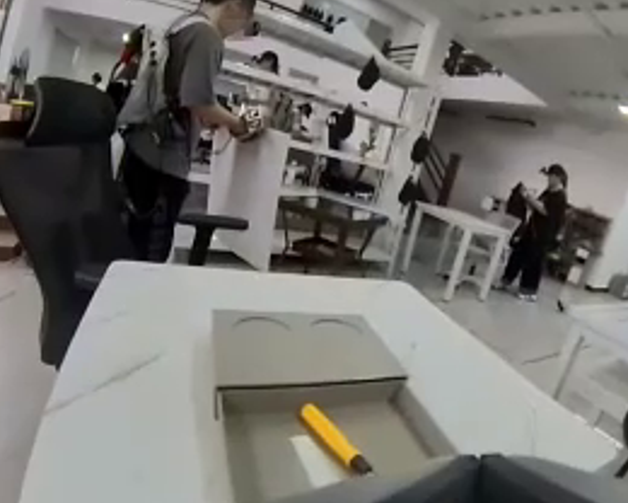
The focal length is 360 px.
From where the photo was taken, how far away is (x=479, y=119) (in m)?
5.64

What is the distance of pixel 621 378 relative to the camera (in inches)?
34.70

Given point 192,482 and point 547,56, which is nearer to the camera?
point 192,482

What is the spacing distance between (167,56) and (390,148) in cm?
249.6

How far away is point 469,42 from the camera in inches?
138.09

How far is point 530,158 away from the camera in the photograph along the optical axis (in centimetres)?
501.9

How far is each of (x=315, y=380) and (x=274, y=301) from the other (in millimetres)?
329

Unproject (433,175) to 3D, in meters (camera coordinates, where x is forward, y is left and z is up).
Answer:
(5.903, -1.949, 1.332)

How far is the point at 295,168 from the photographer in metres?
3.00

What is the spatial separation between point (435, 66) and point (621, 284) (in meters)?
4.54

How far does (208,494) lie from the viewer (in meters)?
0.31

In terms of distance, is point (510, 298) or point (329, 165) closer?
point (510, 298)

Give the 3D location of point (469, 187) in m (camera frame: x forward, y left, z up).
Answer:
(5.756, -2.569, 1.148)

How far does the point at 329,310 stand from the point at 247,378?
0.34 metres

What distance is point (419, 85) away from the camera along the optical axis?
3.15 m

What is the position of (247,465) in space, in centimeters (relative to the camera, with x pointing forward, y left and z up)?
(34.1, 7.7, -20.4)

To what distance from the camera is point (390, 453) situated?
0.37 metres

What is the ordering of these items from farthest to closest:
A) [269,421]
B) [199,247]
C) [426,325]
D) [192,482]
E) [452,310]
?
1. [452,310]
2. [199,247]
3. [426,325]
4. [269,421]
5. [192,482]

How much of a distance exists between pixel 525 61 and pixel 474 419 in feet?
15.76

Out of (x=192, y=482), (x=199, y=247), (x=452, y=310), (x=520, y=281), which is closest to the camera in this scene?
(x=192, y=482)

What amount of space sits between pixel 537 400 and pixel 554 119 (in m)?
5.90

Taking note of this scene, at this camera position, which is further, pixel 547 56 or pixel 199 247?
pixel 547 56

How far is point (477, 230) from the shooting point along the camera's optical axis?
9.362ft
